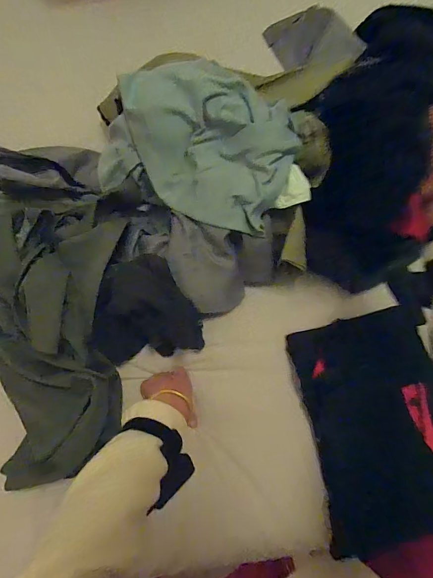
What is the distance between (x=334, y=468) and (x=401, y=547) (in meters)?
0.131

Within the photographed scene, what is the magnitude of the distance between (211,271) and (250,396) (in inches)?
8.62

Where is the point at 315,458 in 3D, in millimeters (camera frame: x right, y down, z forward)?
(155, 267, 512)

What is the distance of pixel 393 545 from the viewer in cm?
47.6

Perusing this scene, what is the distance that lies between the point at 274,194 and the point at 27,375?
45.8cm

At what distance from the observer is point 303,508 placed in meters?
0.489

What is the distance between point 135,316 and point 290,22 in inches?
29.11

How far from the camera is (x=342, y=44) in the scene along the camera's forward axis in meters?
0.639

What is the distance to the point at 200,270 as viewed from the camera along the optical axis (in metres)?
0.510

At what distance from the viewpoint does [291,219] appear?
51.0 cm

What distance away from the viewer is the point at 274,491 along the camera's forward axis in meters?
0.501

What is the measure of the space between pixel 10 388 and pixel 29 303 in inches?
5.63

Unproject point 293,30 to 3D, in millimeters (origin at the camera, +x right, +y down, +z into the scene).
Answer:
(170, -570, 720)

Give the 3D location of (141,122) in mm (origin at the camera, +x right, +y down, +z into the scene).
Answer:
(-119, -265, 519)

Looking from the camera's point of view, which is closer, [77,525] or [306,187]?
[77,525]

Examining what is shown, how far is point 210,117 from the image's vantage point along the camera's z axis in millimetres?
495

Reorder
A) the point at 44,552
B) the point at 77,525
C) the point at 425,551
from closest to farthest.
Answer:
the point at 44,552 < the point at 77,525 < the point at 425,551

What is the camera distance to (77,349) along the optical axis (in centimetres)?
49.0

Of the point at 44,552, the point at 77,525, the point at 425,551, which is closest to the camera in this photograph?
the point at 44,552

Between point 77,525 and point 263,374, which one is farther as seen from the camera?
point 263,374

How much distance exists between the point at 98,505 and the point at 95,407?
0.160 meters

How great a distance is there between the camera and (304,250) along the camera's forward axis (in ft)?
1.701

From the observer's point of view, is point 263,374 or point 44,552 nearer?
point 44,552
